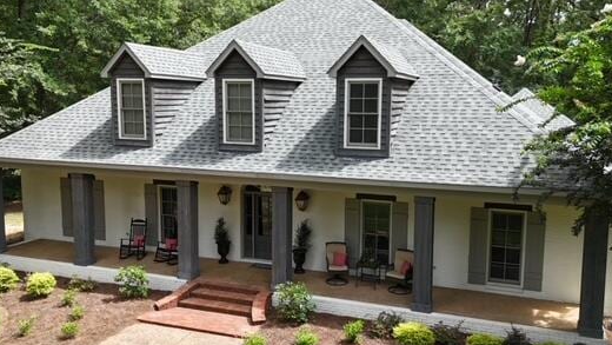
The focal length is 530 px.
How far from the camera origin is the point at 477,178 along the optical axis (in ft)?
32.7

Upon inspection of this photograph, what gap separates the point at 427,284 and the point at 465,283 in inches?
77.8

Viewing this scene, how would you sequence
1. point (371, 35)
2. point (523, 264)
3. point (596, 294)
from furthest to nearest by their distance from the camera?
point (371, 35) → point (523, 264) → point (596, 294)

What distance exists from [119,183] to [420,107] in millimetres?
8697

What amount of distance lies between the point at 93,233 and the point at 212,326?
488 cm

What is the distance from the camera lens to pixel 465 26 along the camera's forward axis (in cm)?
2510

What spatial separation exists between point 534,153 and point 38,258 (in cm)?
1262

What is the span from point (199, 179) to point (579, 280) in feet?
28.2

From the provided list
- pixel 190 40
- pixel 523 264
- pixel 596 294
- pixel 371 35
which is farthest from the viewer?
pixel 190 40

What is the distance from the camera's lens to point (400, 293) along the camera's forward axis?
11.7 m

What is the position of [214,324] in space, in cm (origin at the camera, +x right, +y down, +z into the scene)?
(-188, 313, 1103)

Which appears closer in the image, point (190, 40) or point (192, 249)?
point (192, 249)

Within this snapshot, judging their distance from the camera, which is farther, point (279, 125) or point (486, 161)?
point (279, 125)

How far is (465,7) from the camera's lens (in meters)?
27.6

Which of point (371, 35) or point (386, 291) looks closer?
point (386, 291)

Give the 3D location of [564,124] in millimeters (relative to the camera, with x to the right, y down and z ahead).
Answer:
(6983, -1304, 14347)

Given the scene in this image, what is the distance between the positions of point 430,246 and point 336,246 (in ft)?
9.32

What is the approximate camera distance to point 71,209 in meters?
16.1

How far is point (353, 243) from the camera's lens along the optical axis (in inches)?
513

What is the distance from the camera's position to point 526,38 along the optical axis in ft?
95.9

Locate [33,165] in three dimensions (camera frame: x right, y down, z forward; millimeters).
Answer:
(-7069, -183, 13963)

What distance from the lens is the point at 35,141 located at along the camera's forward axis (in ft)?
48.2

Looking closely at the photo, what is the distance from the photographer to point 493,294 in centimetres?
1184
